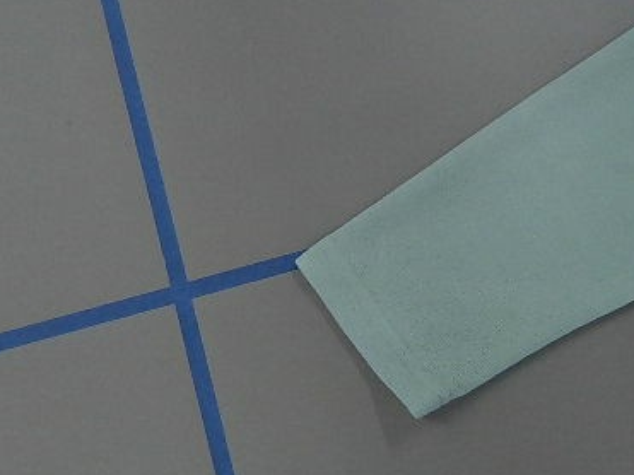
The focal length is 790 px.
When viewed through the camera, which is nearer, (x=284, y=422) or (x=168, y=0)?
(x=284, y=422)

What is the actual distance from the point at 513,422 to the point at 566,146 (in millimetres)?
165

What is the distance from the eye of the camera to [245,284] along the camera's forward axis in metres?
0.462

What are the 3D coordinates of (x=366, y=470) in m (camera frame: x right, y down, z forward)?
(0.028, 0.131, 0.448)

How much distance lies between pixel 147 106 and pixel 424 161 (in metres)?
0.166

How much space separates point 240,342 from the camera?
0.458 metres

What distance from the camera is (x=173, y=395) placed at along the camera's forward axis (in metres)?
0.457

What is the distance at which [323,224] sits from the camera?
0.464 m

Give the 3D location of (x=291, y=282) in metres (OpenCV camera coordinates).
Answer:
(-0.015, 0.026, 0.461)

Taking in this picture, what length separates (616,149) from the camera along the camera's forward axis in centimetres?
46.2

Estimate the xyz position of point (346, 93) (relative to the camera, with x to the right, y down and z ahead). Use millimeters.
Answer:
(17, -86, 472)

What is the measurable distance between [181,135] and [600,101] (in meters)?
0.250

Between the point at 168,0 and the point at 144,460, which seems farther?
the point at 168,0

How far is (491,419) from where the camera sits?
448mm

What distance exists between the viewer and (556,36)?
471 millimetres

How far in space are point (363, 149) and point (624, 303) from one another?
0.177 meters

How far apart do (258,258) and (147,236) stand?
65 millimetres

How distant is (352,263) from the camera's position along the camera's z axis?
1.506 ft

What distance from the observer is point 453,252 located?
458 millimetres

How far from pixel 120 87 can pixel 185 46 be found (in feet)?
0.148
